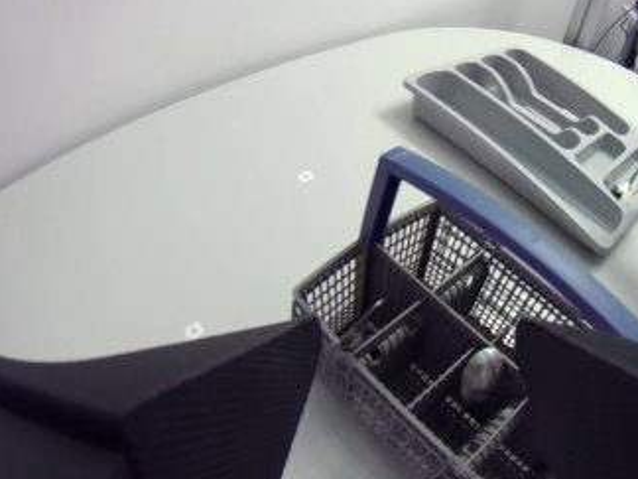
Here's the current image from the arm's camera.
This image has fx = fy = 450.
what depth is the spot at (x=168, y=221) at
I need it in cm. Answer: 50.3
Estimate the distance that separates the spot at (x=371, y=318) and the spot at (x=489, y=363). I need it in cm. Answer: 13.6
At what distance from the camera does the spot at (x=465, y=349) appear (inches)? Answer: 11.5
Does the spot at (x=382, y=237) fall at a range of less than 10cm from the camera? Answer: no
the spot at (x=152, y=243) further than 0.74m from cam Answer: no
